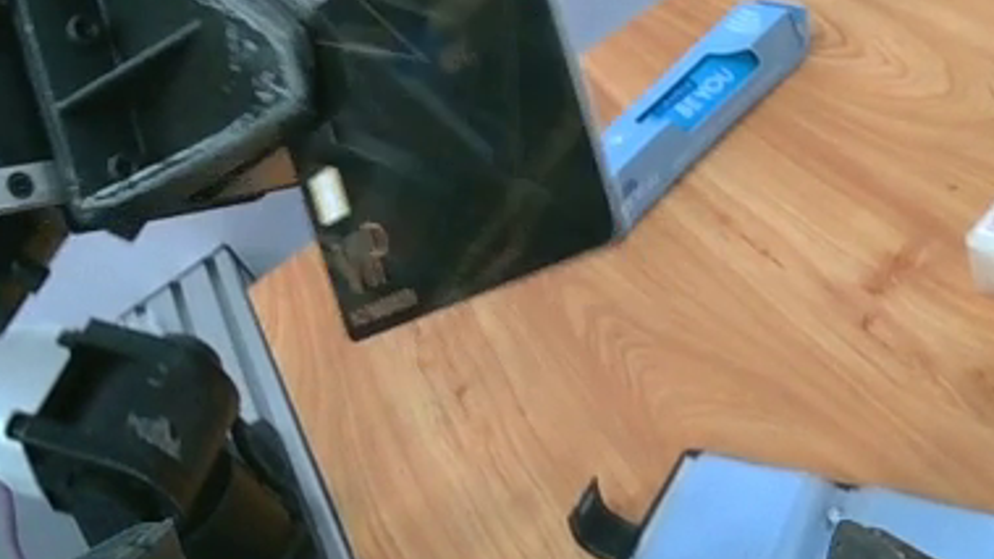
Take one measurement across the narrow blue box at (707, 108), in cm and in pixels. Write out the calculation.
Physical span ≈ 4.8 cm
Edges: (671, 70), (729, 131)
Apparent span = √((729 − 671)² + (131 − 70)²) = 84 px
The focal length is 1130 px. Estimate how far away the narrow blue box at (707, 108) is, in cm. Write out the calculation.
Depth = focal length × physical span / apparent span = 1130 × 4.8 / 84 = 64.6 cm
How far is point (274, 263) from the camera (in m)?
0.808
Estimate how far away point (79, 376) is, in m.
0.473
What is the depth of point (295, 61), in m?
0.185
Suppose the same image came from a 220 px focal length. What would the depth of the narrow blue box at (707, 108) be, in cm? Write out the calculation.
Depth = focal length × physical span / apparent span = 220 × 4.8 / 84 = 12.6 cm
